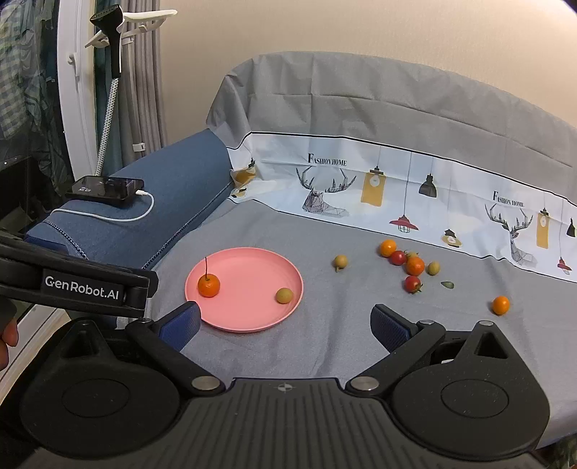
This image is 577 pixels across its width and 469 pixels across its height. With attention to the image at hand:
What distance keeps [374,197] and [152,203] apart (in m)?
0.590

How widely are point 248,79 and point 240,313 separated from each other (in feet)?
2.273

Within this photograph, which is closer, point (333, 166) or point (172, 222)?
point (172, 222)

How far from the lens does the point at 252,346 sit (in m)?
0.372

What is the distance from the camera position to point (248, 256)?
1.717 feet

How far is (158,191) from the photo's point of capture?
1.577ft

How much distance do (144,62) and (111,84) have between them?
0.281 meters

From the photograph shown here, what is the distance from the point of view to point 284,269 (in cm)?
49.5

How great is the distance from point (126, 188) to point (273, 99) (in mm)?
522

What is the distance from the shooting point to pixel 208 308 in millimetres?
419

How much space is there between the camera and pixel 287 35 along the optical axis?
0.742m

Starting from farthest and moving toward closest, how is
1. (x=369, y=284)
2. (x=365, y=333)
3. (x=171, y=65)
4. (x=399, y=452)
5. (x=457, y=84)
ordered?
(x=171, y=65) > (x=457, y=84) > (x=369, y=284) > (x=365, y=333) > (x=399, y=452)

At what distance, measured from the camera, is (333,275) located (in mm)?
513

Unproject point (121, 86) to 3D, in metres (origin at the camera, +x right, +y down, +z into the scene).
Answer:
(-0.560, -0.530, 0.682)

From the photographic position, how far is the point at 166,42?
0.847 meters

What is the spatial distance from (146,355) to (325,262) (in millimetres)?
493

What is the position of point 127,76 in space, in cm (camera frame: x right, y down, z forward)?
(-53.2, -55.8, 66.7)

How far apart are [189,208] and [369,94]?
1.886 feet

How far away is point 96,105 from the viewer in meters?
0.757

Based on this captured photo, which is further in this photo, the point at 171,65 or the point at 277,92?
the point at 171,65

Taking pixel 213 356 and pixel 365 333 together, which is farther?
pixel 365 333

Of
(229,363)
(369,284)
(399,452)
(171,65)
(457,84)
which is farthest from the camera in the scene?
(171,65)

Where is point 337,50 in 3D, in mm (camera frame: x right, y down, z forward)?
(174, -640, 726)
